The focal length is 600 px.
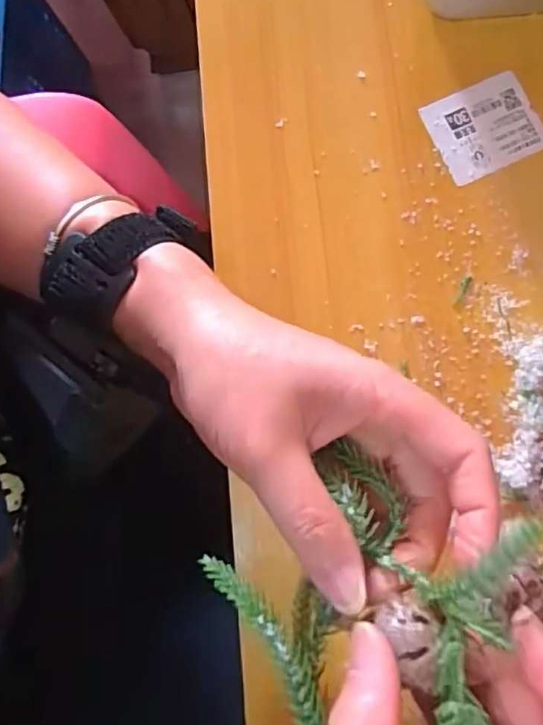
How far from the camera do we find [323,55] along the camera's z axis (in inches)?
11.80

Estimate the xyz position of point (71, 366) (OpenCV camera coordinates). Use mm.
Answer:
(-81, -5, 264)

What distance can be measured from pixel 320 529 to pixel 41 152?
0.190m

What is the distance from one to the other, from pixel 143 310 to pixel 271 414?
65 mm

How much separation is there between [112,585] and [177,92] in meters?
0.672

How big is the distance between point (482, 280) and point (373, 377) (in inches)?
4.98

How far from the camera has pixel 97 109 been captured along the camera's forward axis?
0.335 m

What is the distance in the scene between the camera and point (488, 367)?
0.983 feet

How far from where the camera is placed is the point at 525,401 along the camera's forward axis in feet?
0.972

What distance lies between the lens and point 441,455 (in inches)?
8.19

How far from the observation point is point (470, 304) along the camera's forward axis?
29.9 centimetres

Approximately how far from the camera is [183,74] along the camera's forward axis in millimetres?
836

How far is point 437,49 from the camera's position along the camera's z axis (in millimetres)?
296

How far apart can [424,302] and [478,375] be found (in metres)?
0.044

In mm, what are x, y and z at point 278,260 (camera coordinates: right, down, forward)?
(5, -59, 308)

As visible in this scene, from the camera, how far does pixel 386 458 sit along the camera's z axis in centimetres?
22.8

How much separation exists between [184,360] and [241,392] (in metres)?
0.026

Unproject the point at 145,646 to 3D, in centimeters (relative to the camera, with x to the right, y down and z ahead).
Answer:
(-8.3, 18.4, 49.3)
